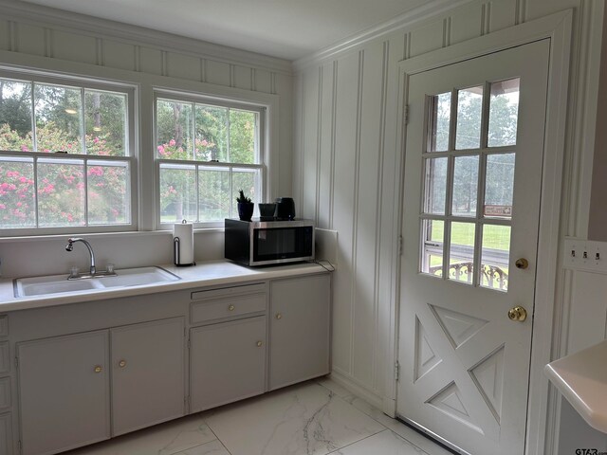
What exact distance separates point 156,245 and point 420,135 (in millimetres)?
1834

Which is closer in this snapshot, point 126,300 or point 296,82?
point 126,300

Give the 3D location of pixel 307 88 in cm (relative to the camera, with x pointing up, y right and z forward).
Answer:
(107, 3, 319)

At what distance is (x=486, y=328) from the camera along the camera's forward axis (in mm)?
2035

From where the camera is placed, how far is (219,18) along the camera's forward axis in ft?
8.11

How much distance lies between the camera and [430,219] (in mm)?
2275

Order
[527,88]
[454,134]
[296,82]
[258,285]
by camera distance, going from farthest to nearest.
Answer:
[296,82] > [258,285] > [454,134] > [527,88]

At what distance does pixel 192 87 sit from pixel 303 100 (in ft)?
2.80

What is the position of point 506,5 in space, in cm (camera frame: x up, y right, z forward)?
(102, 93, 190)

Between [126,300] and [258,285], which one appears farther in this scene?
[258,285]

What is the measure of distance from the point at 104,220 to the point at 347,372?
1930 mm

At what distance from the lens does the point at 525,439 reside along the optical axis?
1883 mm

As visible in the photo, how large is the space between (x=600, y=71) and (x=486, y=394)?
1517 millimetres

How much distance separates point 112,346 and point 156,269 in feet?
2.10

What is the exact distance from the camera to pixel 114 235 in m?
2.64

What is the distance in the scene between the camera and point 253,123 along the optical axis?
3.28 meters

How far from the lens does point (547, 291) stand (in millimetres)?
1775

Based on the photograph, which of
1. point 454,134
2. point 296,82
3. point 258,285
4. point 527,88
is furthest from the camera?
point 296,82

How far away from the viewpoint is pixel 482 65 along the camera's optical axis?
201cm

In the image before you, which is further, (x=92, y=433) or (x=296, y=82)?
(x=296, y=82)

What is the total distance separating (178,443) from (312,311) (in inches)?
45.4

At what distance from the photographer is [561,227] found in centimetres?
173

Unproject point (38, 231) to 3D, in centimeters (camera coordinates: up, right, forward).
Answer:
(-3, -157, 246)
